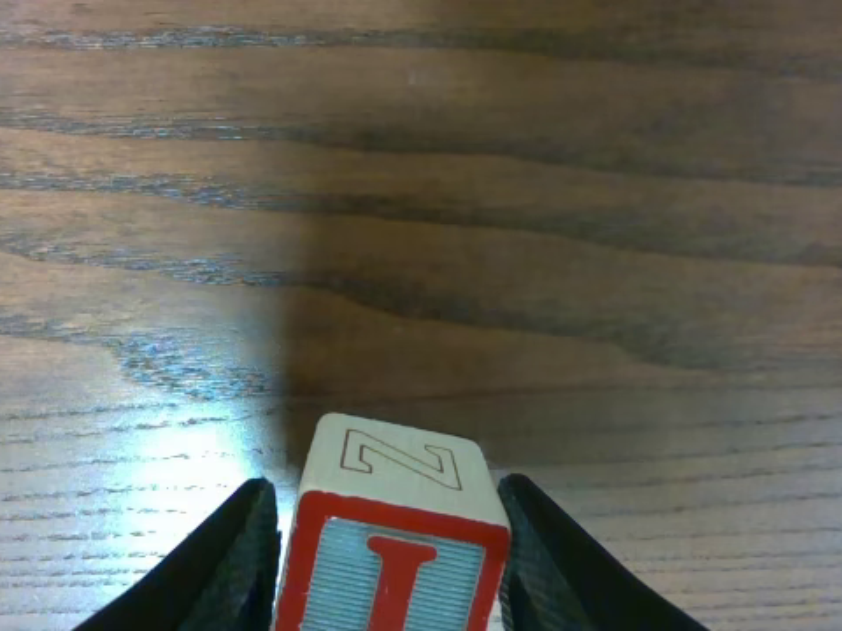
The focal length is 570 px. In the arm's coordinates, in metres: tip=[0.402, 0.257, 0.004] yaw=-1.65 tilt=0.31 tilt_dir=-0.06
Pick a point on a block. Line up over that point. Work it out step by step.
Block: at (397, 553)
Going straight down, the gripper lands at: (377, 521)
Error right in the image ≈ 0.004 m
Error up in the image ≈ 0.004 m
Image right, in the arm's axes = (cos(yaw), sin(yaw)) = (cos(-1.65), sin(-1.65)) = (-0.079, -0.997)
Image up, in the arm's axes = (-sin(yaw), cos(yaw)) = (0.997, -0.079)
Move = error right × image right + error up × image up = 0.004 × (-0.079, -0.997) + 0.004 × (0.997, -0.079) = (0.004, -0.004) m
Target = tip + move = (0.402, 0.257) + (0.004, -0.004) = (0.406, 0.253) m
Distance to move = √(0.004² + (-0.004)²) = 0.006 m
Lined up already (within 0.02 m)? 0.006 < 0.02, so yes
